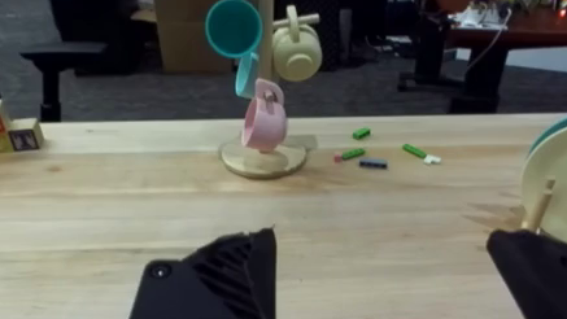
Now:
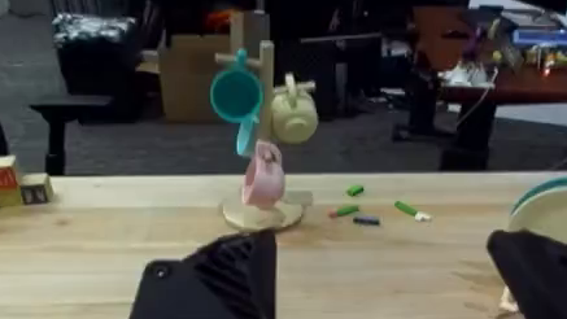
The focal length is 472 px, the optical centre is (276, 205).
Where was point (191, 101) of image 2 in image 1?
[190, 51]
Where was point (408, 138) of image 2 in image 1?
[414, 87]
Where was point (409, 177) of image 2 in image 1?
[417, 119]
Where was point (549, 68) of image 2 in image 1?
[565, 8]
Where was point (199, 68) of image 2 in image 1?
[197, 14]
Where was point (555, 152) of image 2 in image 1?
[566, 101]
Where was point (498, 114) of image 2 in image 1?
[509, 61]
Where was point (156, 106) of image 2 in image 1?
[154, 58]
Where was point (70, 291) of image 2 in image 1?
[63, 237]
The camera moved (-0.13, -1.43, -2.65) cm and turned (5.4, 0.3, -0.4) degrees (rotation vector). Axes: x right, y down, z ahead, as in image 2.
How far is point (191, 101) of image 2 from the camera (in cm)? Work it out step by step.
Same point in image 1: (190, 51)
Lens distortion: small
With the camera's turn undone = (190, 51) rotated by (-5.4, -0.3, 0.4) degrees = (191, 98)
Disparity in y = 98 - 101 = -3 px, too small to triangulate
Depth by eye ≈ 322.6 cm
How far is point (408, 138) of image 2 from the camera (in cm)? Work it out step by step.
Same point in image 1: (414, 87)
Lens distortion: small
With the camera's turn undone = (414, 87) rotated by (-5.4, -0.3, 0.4) degrees = (409, 134)
Disparity in y = 134 - 138 = -4 px, too small to triangulate
Depth by eye ≈ 295.2 cm
